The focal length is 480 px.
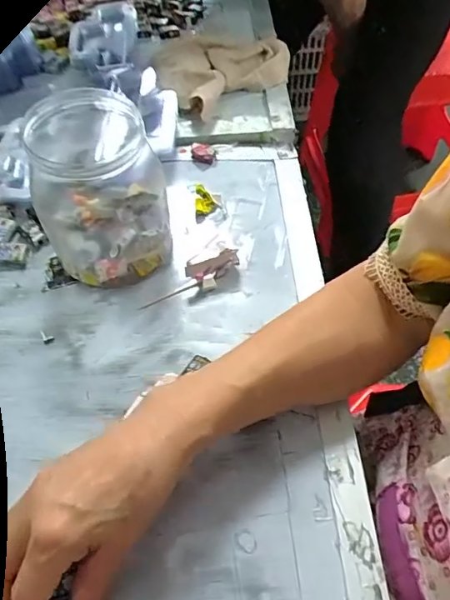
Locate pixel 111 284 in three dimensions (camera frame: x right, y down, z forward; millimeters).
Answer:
(-96, -13, 407)

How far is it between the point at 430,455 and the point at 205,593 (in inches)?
6.56

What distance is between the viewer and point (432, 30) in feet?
2.652

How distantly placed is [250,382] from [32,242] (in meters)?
0.251

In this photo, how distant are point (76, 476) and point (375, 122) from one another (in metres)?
0.912

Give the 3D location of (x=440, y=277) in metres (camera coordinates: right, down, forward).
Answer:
(0.129, -0.014, 0.287)

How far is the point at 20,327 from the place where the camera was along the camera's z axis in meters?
0.394

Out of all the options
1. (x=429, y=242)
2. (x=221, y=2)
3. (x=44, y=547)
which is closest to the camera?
(x=44, y=547)

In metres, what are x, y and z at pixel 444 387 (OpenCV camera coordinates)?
(0.115, 0.046, 0.252)

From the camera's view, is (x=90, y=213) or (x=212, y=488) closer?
(x=212, y=488)

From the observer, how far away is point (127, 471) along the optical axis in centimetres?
26.9

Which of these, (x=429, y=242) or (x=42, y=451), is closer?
(x=429, y=242)

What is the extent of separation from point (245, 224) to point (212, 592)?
300 mm

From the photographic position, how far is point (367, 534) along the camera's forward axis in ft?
1.010

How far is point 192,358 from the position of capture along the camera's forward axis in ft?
1.209

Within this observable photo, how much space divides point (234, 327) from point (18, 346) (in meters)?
0.173

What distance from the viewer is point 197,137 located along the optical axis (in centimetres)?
51.4

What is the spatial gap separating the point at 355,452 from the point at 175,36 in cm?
55.8

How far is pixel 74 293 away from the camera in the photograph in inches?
16.07

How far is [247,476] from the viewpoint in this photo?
33.0 cm

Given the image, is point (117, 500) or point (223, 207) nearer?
point (117, 500)

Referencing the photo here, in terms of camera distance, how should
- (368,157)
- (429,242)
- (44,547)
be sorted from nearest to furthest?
1. (44,547)
2. (429,242)
3. (368,157)

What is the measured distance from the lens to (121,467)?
0.271 metres
